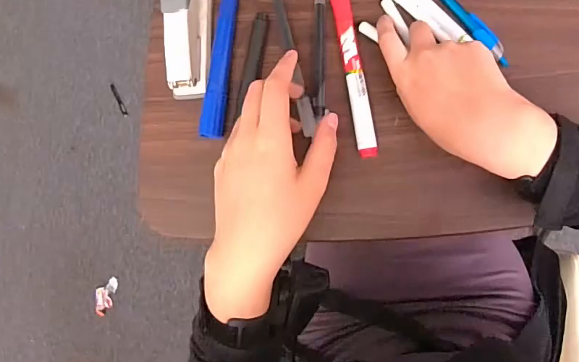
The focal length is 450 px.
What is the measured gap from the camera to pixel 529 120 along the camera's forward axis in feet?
0.824

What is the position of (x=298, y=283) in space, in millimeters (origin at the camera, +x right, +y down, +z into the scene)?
(7, 76, 325)

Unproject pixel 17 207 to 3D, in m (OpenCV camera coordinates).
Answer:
(-0.909, 0.138, 1.311)

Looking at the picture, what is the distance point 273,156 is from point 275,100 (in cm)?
4.0

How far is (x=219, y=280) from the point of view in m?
0.298

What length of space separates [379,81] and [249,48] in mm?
117

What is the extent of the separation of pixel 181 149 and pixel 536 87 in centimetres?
31.6

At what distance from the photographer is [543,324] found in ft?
1.584

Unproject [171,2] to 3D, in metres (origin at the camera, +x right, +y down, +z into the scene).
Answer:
(-0.104, -0.151, 0.353)

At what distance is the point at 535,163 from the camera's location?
0.254 metres

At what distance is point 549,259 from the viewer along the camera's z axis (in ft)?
1.981

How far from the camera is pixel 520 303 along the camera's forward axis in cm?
47.6

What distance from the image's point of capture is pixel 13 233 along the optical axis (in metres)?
1.311

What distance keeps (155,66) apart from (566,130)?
0.352 m

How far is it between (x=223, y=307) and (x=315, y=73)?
7.88 inches

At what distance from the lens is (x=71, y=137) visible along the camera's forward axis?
126.6 cm

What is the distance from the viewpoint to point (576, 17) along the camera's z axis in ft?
1.041
